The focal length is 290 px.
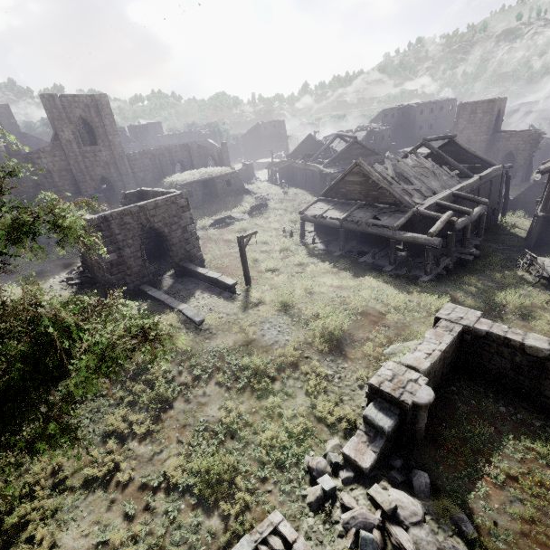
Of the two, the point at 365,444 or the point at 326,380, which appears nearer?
the point at 365,444

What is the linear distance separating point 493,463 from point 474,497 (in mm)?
1301

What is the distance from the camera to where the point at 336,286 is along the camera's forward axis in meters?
17.6

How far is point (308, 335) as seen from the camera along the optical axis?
44.2ft

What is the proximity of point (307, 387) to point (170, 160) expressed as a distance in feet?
120

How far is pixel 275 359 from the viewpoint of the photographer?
12317 mm

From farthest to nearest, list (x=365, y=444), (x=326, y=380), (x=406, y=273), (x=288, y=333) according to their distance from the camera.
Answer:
(x=406, y=273), (x=288, y=333), (x=326, y=380), (x=365, y=444)

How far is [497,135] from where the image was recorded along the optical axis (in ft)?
137

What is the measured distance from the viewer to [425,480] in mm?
7726

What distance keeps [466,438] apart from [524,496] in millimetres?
1732

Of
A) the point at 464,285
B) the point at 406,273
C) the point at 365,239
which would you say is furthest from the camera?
the point at 365,239

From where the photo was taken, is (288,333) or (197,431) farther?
(288,333)

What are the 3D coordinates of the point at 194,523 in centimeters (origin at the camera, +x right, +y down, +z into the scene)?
(-201, 622, 724)

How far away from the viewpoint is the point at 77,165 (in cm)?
3035

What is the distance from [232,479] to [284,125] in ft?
279

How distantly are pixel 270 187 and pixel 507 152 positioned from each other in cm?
3417

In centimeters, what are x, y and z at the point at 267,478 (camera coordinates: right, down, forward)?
(-22, 578, 825)

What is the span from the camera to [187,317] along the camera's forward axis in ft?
46.2

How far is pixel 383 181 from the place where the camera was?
20.7 metres

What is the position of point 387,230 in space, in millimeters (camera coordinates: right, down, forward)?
(7499, -2987, 19404)

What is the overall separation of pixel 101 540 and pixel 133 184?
1399 inches

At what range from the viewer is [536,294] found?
16.7 metres
